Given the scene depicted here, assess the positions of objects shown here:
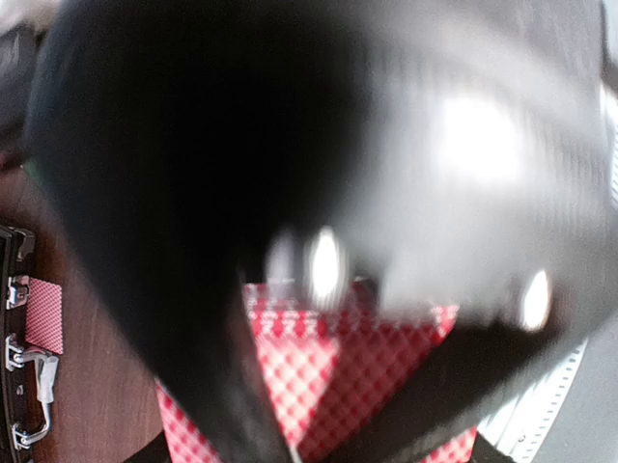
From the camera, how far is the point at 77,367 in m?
0.216

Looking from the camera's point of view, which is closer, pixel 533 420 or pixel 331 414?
pixel 331 414

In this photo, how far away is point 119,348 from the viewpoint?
8.68 inches

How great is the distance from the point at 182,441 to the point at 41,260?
26.0 centimetres

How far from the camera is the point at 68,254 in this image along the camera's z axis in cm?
21.0

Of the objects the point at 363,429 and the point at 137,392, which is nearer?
the point at 363,429

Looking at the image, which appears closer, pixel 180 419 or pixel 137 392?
pixel 180 419

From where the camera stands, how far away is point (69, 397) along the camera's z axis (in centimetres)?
21.5

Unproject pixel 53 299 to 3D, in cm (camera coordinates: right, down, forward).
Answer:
(-22.3, 4.9, 21.0)

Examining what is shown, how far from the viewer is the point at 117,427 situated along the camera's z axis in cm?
22.3

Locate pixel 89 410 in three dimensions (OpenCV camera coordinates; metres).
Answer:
(-0.208, 0.154, 0.218)

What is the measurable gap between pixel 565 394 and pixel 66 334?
20.83 inches

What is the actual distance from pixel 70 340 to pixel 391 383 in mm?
282

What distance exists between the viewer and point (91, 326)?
0.216 metres

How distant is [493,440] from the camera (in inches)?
10.75

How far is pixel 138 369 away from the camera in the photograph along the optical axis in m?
0.224
